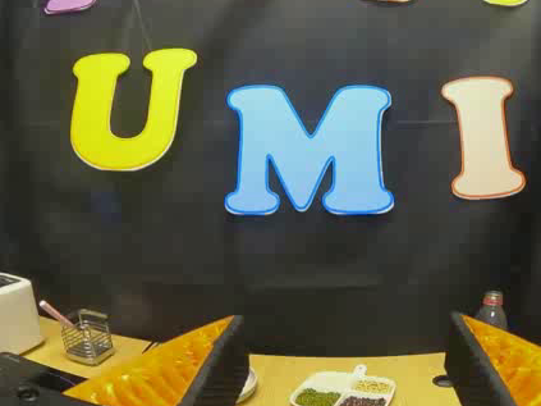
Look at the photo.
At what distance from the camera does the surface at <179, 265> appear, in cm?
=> 92 cm
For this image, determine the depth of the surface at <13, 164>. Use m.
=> 0.98 m
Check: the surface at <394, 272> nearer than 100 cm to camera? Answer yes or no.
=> yes
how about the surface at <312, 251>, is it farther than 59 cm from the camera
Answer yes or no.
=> yes
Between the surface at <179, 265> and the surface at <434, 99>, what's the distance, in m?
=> 0.71 m
